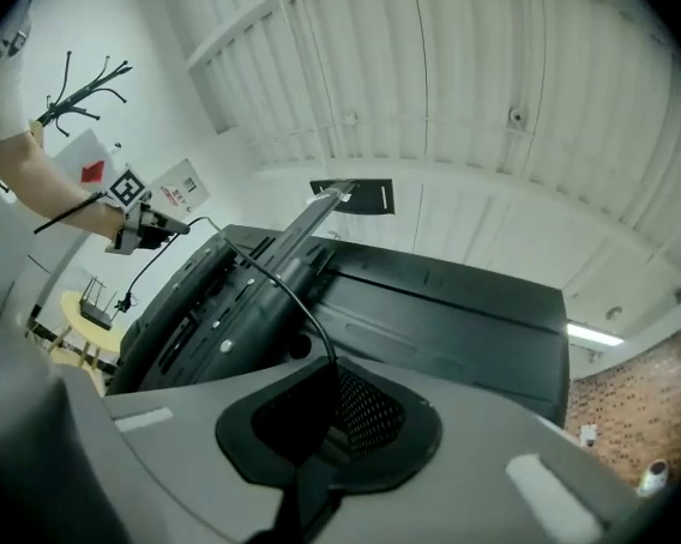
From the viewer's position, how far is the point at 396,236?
76.93 inches

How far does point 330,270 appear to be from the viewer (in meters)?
0.39

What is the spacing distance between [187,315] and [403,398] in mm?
371

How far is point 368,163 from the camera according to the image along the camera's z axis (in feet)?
4.43

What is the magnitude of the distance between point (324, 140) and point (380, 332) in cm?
177.1

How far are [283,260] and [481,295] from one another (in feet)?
1.16

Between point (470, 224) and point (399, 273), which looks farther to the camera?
point (470, 224)

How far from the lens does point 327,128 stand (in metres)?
1.32

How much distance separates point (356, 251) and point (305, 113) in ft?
5.29

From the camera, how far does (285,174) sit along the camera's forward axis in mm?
1724

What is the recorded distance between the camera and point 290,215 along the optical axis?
252.1 centimetres

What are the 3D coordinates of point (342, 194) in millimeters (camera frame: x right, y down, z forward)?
(5, -179, 399)

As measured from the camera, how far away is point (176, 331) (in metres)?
0.33

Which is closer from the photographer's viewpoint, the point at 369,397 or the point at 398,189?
the point at 369,397

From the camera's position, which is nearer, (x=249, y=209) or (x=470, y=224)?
(x=470, y=224)

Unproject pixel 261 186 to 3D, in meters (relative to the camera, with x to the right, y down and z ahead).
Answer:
(-1.040, -1.147, 2.162)

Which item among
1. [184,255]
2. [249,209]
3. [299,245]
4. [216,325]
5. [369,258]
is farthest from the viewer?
[249,209]

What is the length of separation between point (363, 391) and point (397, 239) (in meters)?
2.03

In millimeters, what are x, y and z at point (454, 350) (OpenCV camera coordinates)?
(166, 113, 228)

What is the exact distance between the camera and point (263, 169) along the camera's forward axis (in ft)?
6.12

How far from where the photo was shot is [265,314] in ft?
0.61

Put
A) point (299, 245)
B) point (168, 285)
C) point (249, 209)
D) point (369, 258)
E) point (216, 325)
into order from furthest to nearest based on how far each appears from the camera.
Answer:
point (249, 209) > point (168, 285) > point (369, 258) > point (299, 245) > point (216, 325)

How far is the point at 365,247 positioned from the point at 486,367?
344 mm
